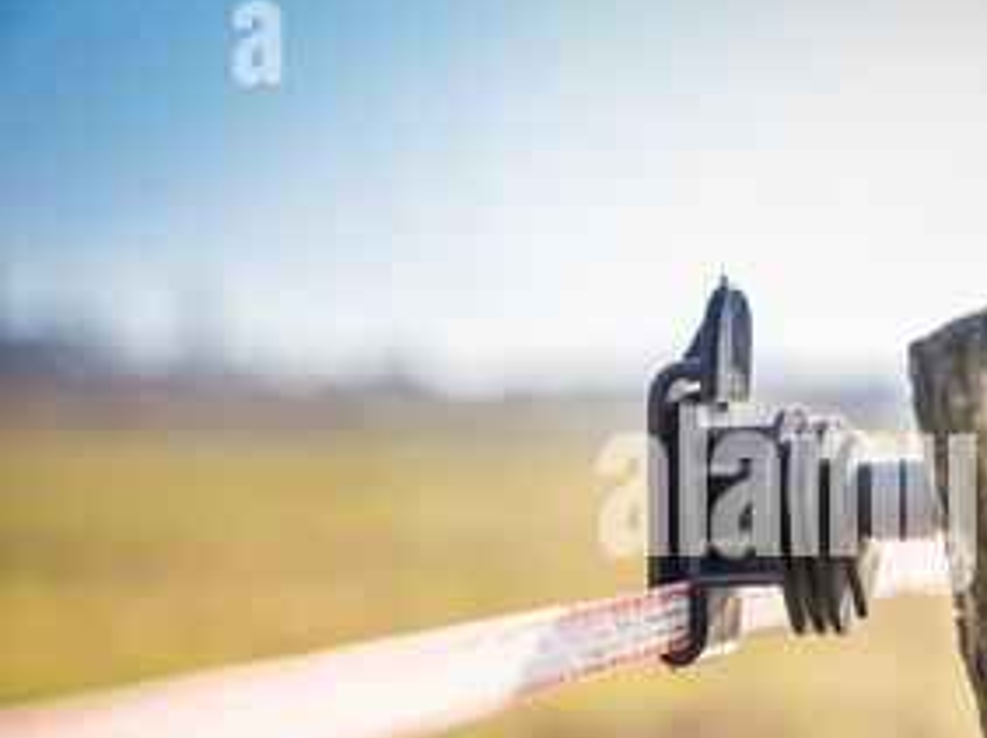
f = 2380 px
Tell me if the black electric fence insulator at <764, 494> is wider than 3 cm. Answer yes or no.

yes

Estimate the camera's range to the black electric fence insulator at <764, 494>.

49.2 cm

